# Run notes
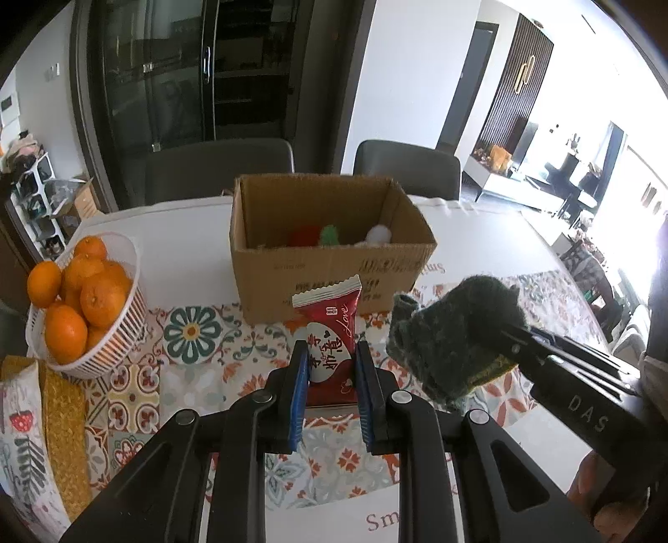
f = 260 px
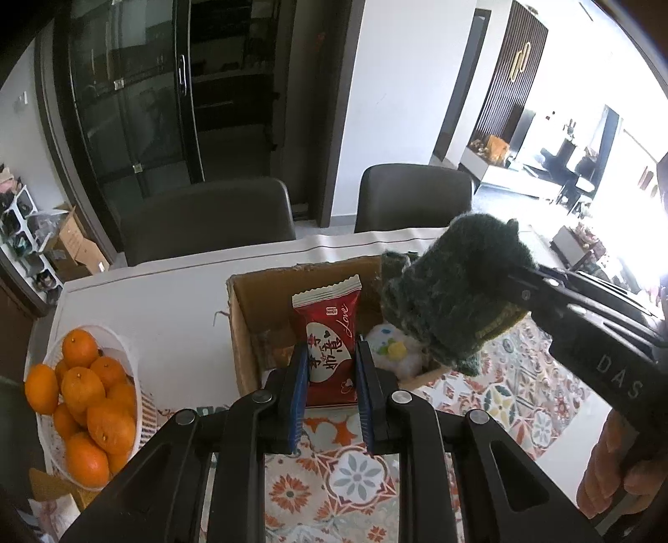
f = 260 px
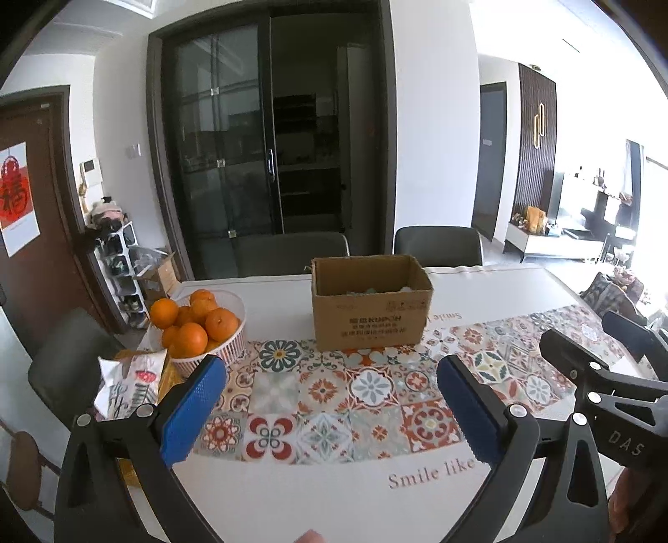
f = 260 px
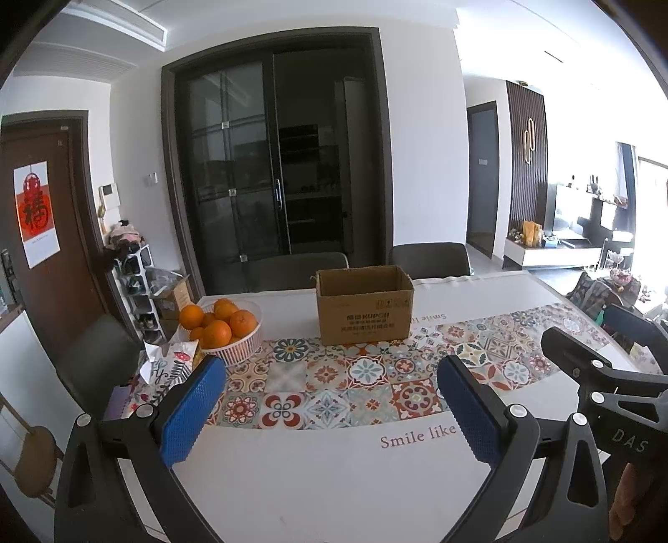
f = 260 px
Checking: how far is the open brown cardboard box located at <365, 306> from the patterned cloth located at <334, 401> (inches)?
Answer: 9.1 inches
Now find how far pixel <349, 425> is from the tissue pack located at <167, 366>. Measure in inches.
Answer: 14.1 inches
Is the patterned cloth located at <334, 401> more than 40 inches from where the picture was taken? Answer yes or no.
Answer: no
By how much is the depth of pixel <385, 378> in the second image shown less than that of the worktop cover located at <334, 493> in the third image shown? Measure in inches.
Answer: 7.7 inches
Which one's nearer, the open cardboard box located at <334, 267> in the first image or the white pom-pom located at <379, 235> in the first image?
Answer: the open cardboard box
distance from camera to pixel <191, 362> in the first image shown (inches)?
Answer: 11.8 inches
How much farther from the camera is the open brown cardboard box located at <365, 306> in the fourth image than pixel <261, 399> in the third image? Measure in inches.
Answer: 6.4 inches
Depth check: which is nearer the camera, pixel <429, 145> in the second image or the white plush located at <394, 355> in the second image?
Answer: the white plush located at <394, 355> in the second image
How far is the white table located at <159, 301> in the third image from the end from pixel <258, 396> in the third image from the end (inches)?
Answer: 16.8 inches
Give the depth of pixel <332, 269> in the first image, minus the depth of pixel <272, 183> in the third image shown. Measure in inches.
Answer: -48.9 inches
